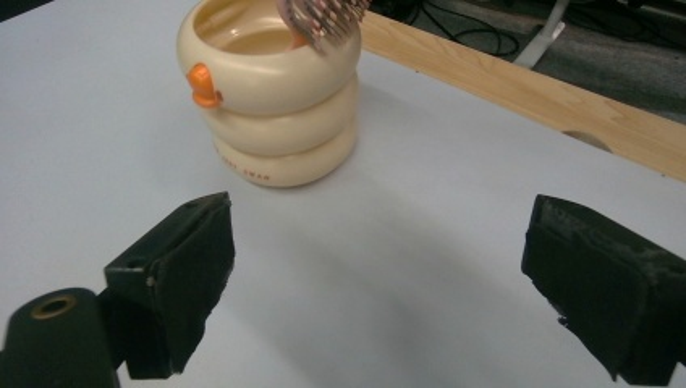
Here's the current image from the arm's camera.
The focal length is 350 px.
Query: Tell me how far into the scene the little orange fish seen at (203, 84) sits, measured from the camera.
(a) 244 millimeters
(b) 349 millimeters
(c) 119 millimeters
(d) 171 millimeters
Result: (d) 171 millimeters
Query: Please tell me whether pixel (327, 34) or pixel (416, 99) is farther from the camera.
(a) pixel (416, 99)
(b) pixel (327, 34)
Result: (a) pixel (416, 99)
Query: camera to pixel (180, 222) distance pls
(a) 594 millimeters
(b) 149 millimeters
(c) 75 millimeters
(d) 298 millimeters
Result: (c) 75 millimeters
